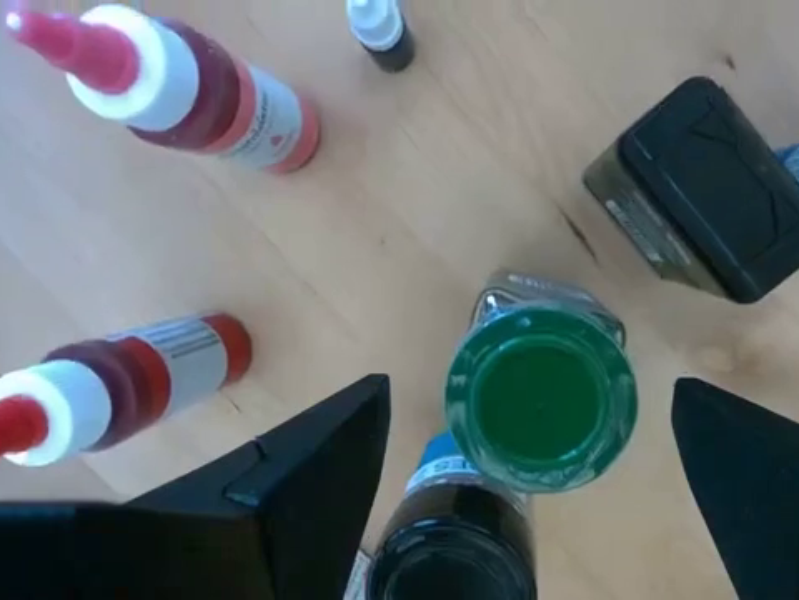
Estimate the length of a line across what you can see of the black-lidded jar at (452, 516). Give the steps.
True size ≈ 3.7 cm
Edges: (392, 516), (526, 516)
Apparent size = 526 - 392 = 134 px
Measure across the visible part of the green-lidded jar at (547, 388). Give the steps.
True size ≈ 4.4 cm
Edges: (456, 352), (633, 423)
Apparent size = √((633 - 456)² + (423 - 352)²) = 191 px
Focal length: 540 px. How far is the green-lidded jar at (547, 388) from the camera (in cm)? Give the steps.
Distance from the camera = focal length × true size / apparent size = 540 × 4.4 / 191 = 12.4 cm
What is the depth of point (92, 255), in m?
0.240
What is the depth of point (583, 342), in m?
0.122
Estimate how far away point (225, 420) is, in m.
0.245
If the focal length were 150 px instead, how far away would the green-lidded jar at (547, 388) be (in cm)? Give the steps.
Distance from the camera = focal length × true size / apparent size = 150 × 4.4 / 191 = 3.5 cm
